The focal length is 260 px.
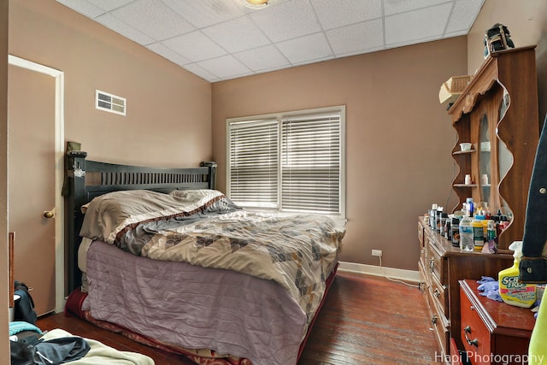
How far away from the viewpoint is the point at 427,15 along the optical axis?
2.56 meters

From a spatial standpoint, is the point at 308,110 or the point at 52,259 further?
the point at 308,110

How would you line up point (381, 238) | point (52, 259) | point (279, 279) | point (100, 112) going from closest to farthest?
point (279, 279)
point (52, 259)
point (100, 112)
point (381, 238)

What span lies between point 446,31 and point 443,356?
10.1ft

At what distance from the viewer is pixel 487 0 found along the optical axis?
7.52ft

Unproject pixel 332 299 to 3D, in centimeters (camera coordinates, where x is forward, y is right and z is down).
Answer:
(258, 59, 116)

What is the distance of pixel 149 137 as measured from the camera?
3256 millimetres

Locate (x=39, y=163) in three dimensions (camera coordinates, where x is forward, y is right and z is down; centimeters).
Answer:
(220, -198, -16)

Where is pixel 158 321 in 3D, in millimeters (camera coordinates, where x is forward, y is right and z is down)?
(1727, -763, 925)

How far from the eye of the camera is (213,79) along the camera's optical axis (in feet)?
13.6

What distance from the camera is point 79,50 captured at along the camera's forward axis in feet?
8.24

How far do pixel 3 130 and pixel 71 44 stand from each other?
266 cm

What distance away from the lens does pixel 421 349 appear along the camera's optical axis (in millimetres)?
1811

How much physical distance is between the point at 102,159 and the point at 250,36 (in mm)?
2076

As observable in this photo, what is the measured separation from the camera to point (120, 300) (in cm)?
192

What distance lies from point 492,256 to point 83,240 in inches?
117

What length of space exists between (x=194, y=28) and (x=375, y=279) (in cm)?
348

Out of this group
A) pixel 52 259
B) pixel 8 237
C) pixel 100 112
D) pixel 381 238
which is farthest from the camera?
pixel 381 238

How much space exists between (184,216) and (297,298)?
1.68m

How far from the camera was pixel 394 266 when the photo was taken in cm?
318

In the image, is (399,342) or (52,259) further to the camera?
(52,259)

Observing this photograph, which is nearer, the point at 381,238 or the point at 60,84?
the point at 60,84

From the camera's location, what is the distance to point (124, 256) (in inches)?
76.2
